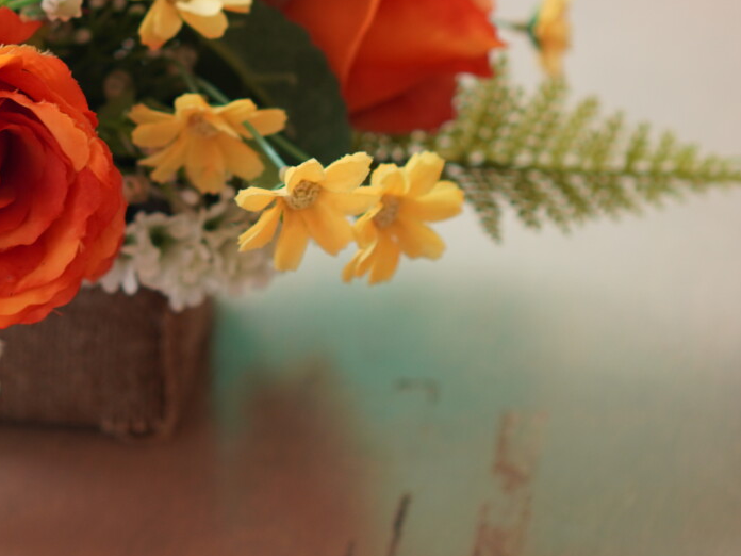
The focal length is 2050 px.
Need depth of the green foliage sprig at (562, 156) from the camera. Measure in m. Roughly 0.462 m
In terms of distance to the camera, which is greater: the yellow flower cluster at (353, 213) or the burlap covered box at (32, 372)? The burlap covered box
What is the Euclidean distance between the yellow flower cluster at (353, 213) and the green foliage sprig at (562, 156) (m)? Roughly 0.094 m
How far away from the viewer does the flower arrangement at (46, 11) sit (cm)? Roughly 39.3 cm
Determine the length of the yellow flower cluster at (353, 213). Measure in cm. Roughly 4.1 cm
